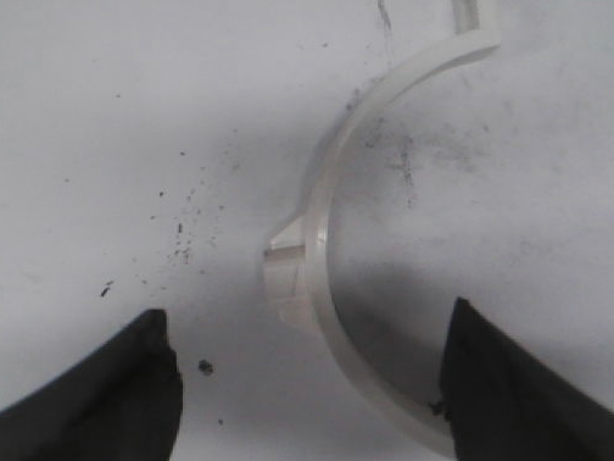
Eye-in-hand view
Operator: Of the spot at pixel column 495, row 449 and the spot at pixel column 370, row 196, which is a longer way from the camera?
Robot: the spot at pixel column 370, row 196
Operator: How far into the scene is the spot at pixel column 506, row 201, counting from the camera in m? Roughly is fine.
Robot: 0.18 metres
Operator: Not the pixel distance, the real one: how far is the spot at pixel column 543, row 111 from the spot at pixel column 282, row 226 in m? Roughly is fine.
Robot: 0.09 metres
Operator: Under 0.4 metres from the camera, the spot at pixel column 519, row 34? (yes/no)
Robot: yes
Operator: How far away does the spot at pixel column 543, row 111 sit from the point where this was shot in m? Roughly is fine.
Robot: 0.18 metres
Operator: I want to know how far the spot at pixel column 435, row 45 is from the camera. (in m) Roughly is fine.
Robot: 0.18 metres
